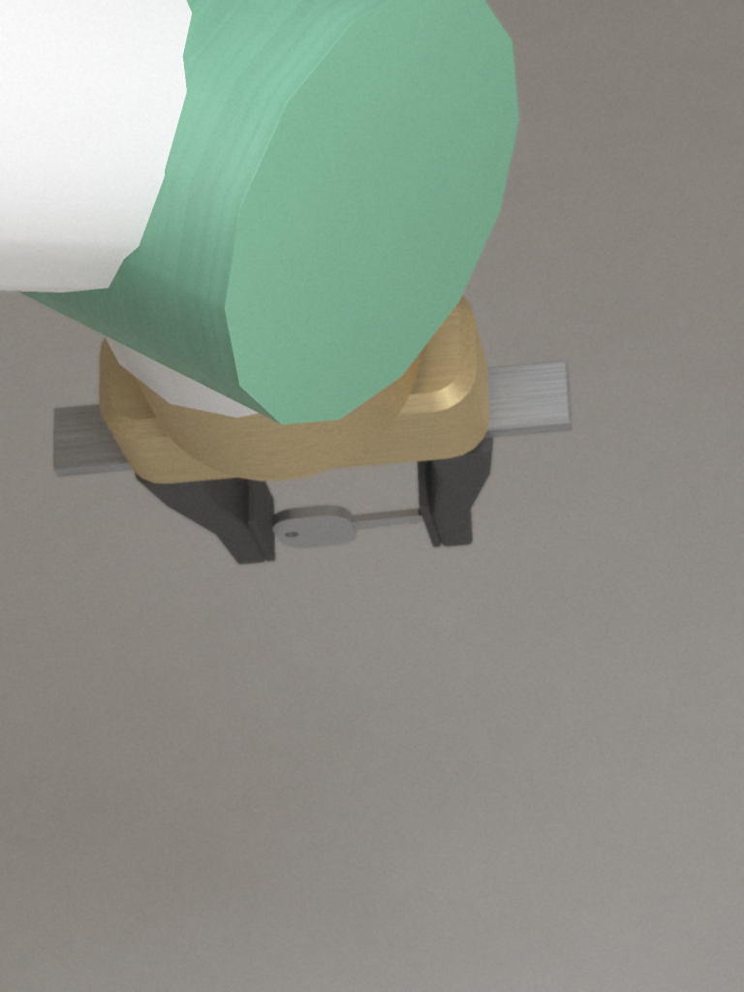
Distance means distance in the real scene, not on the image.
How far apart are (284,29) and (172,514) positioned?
875 millimetres

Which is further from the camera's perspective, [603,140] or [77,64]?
[603,140]

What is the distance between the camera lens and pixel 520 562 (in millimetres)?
1416

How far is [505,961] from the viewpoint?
120.5 centimetres

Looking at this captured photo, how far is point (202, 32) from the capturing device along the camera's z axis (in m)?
0.57

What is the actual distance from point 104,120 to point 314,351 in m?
0.07

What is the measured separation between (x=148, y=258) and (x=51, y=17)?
2.19 inches

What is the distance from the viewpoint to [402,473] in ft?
4.82

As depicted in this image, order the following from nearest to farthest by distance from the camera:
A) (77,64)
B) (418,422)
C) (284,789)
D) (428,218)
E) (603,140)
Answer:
(77,64), (428,218), (418,422), (284,789), (603,140)

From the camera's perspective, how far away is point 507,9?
1.87 metres

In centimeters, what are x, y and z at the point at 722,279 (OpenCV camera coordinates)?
(19.2, -11.8, 162.4)

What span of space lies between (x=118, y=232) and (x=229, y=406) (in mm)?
104

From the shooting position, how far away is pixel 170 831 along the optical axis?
1258mm

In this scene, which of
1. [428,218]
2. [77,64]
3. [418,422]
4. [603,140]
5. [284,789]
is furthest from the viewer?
[603,140]

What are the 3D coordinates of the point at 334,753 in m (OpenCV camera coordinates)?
(-0.016, 0.113, 1.302)

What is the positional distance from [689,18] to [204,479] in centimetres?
117.5

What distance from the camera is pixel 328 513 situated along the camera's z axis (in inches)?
32.36

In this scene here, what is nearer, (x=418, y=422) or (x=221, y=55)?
(x=221, y=55)

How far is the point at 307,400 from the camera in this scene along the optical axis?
0.61 m

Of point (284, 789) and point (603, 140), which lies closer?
point (284, 789)

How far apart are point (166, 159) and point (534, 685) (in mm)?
797

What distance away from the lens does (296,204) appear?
0.58 meters

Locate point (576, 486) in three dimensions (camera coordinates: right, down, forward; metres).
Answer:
(0.101, -0.005, 1.466)
